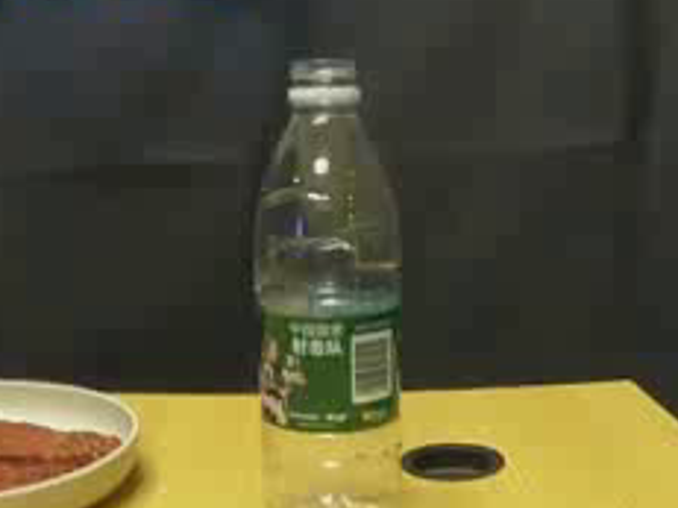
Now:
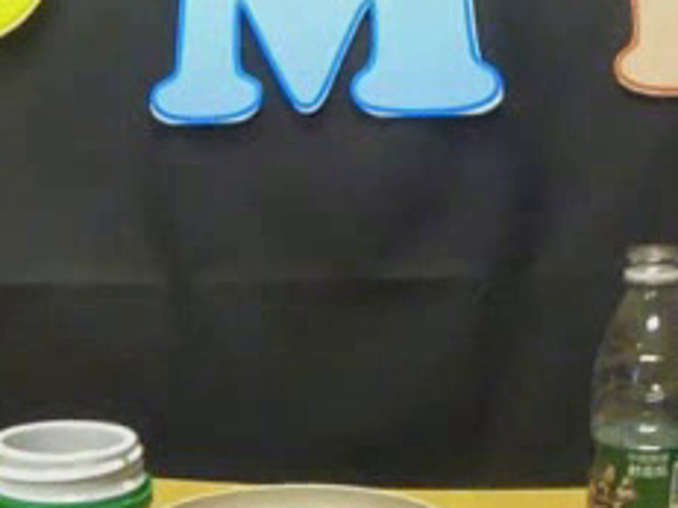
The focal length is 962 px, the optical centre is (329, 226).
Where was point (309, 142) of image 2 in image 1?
[60, 19]
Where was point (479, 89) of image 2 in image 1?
out of view
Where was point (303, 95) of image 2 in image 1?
out of view
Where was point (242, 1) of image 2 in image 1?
out of view
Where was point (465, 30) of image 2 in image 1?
out of view
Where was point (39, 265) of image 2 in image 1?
out of view
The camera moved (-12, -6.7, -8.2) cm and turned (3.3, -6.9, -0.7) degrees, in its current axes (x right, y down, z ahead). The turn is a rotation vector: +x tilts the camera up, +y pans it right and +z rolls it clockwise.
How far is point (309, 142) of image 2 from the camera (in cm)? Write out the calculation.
Match in image 1: (60, 19)
Lens distortion: too large to triangulate
Estimated depth ≈ 89.8 cm
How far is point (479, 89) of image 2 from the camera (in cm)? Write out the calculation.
Match in image 1: out of view, so can't triangulate
Estimated depth ≈ 88.9 cm
